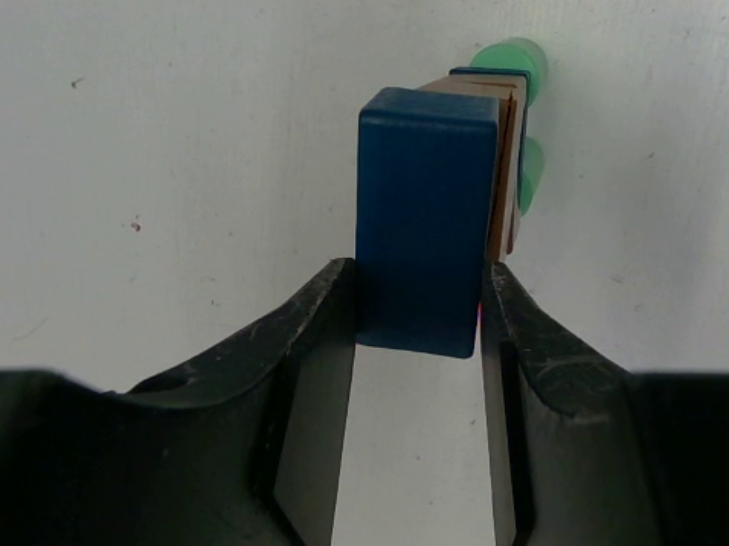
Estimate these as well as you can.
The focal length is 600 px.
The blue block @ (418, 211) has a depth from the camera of 5 inches.
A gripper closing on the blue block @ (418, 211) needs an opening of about 1 inch.
